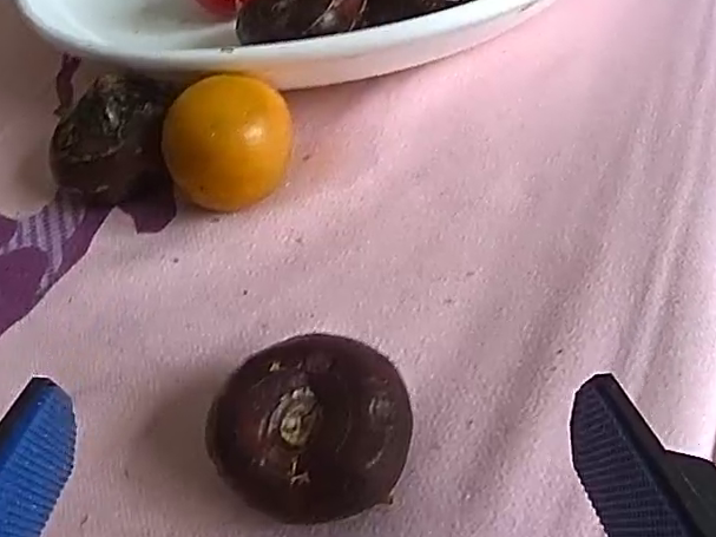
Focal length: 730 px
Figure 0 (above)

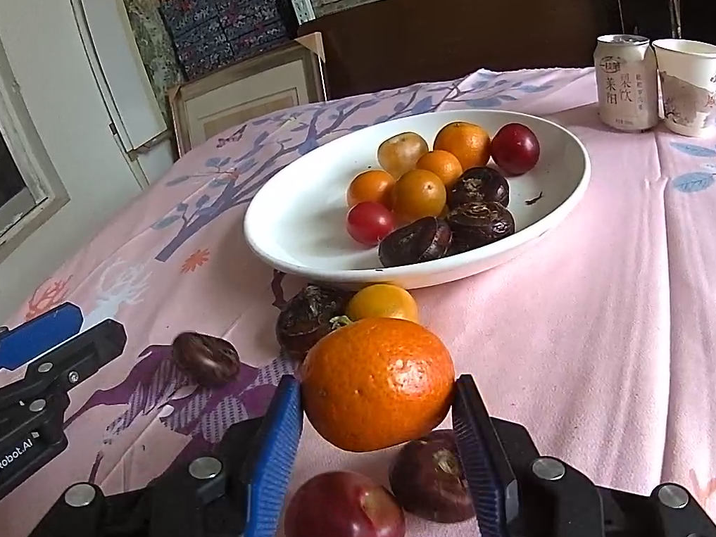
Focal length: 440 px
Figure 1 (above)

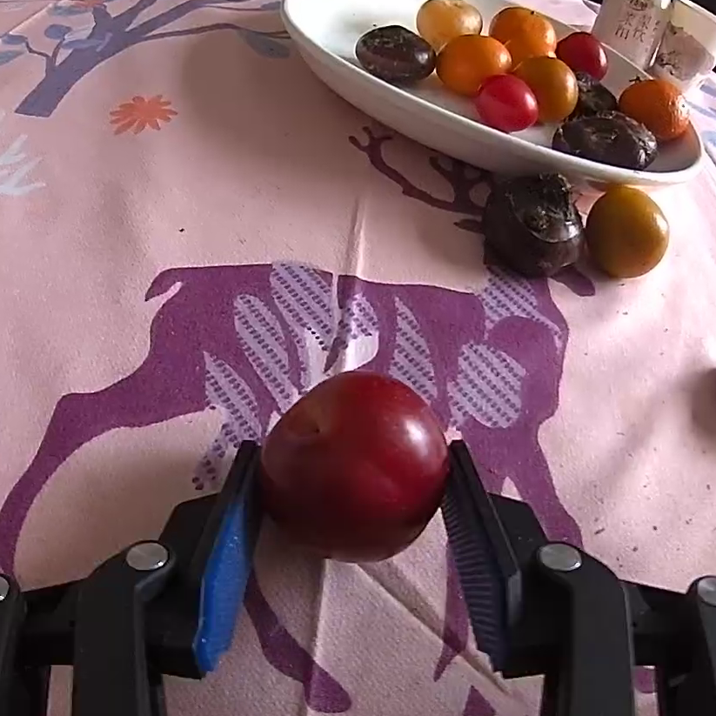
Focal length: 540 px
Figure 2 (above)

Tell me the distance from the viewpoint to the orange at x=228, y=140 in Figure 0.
190 mm

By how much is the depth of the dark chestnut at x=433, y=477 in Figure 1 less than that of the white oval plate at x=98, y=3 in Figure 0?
151 mm

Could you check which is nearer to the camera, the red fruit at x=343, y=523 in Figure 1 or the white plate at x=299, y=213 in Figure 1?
the red fruit

